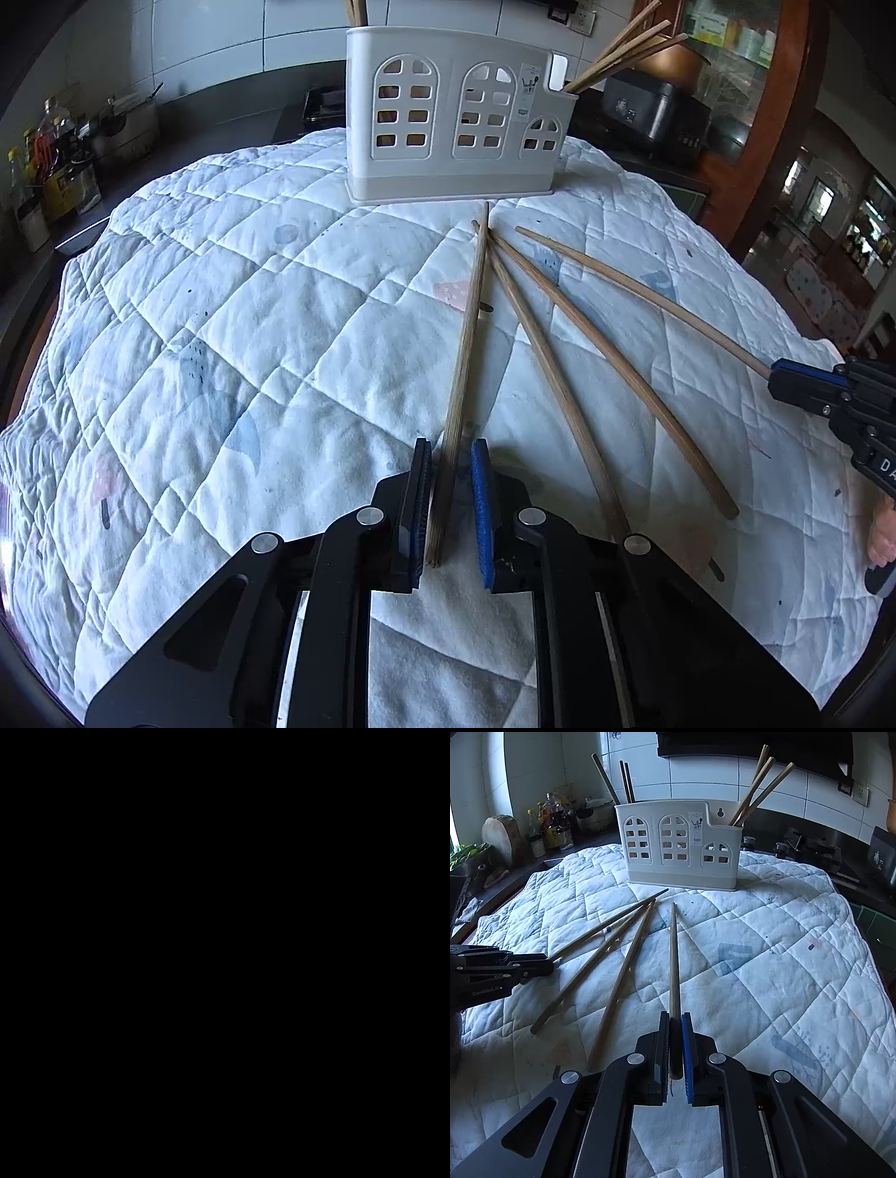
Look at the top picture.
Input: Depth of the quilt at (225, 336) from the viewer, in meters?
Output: I'd say 0.150 meters.
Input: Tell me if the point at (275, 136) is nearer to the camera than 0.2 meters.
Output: No.
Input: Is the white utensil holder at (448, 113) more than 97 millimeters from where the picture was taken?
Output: Yes.
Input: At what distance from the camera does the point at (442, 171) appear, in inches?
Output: The point at (442, 171) sits about 9.5 inches away.
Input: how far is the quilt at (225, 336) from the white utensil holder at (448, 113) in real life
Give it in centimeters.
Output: Straight line: 20.8 centimeters.
